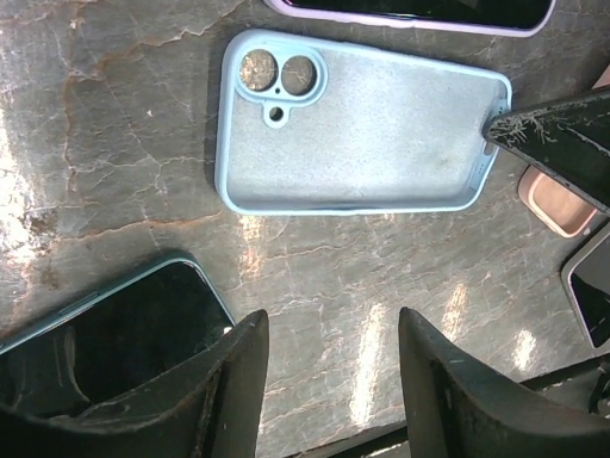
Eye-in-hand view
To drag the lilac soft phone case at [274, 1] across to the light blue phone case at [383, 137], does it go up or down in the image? down
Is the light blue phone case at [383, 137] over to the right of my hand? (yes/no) yes
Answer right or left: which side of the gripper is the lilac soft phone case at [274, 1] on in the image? left
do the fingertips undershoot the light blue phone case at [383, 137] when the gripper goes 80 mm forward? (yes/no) yes
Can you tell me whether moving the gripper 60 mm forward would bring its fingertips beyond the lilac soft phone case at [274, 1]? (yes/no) no
